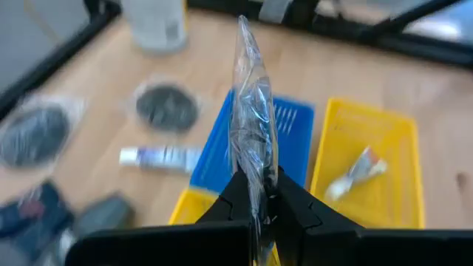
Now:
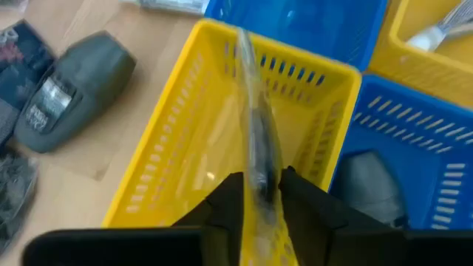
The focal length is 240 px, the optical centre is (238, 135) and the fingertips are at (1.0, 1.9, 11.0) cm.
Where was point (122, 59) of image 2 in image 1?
[126, 212]
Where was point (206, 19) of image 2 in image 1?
[191, 188]
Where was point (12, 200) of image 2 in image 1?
out of view
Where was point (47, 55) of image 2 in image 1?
[67, 209]
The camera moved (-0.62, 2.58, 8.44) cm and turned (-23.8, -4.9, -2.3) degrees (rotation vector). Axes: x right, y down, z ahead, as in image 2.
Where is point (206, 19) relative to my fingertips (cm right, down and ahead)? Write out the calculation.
Match in image 1: (191, 188)
Lens distortion: small
Corrected for the turn = (191, 188) rotated by (23.8, 4.9, 2.3) degrees = (212, 85)
Disparity in y = 85 - 19 = 66 px
Pixels from centre = 85 - 135 = -50 px
Depth = (focal length * move down - pixels from centre * move ahead) / disparity = (240 * 2.58 - (-50) * 8.44) / 66 = (619.2 - (-422)) / 66 = 1041.2 / 66 = 15.8 cm
Right of the camera = (x - centre x) * depth / focal length = (206 - 238) * 15.8 / 240 = -2.1 cm
Down from the camera = (y - centre y) * depth / focal length = (19 - 135) * 15.8 / 240 = -7.6 cm
Offset = (right, down, depth) - fingertips = (-2.1, -7.6, 15.8) - (1.0, 1.9, 11.0) = (-3.1, -9.5, 4.8) cm
Is that point where the fingertips would close? no
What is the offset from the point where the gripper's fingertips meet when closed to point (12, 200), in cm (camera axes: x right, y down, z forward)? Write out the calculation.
Match in image 1: out of view, so can't triangulate
Estimated depth ≈ 18.2 cm
Right of the camera ≈ -17.3 cm
Down from the camera ≈ 5.0 cm
Offset = (right, down, depth) - fingertips = (-17.3, 5.0, 18.2) - (1.0, 1.9, 11.0) = (-18.3, 3.1, 7.2) cm
Is that point where the fingertips would close? no
